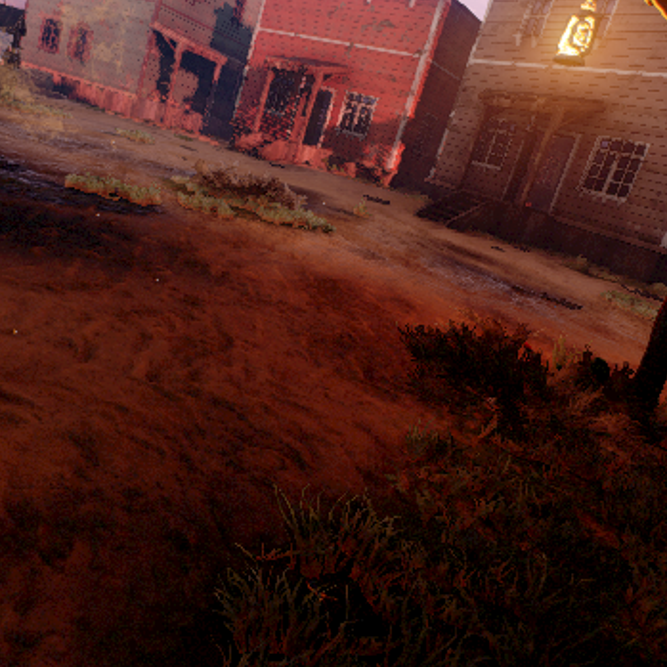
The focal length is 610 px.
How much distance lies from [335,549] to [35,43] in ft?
107

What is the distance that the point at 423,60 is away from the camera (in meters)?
21.0

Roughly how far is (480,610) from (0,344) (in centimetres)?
217

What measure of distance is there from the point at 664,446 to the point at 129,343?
2840 mm

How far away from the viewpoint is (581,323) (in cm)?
810

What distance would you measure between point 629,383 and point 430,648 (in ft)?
6.78

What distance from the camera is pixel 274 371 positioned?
3418 mm

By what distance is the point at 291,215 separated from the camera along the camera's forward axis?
877cm

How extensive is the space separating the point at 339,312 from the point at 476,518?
104 inches

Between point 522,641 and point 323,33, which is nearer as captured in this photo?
point 522,641

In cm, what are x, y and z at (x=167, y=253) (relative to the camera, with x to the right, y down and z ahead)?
(-145, -70, 512)

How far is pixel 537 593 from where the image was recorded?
82.6 inches

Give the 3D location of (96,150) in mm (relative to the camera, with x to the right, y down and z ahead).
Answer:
(-4164, -3223, 10078)

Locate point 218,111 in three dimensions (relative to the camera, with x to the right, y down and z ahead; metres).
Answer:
(-6.23, -11.99, 31.46)

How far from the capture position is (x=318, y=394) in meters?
3.31

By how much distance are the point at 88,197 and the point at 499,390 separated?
487 centimetres

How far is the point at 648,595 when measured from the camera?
2363 mm

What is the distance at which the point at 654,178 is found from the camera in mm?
15679

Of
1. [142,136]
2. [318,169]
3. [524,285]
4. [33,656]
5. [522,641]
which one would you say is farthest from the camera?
[318,169]

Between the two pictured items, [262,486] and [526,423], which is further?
[526,423]

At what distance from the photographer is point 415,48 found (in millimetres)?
21118

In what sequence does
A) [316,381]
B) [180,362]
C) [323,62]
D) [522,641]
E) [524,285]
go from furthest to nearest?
[323,62], [524,285], [316,381], [180,362], [522,641]

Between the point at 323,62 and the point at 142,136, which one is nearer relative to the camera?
the point at 142,136
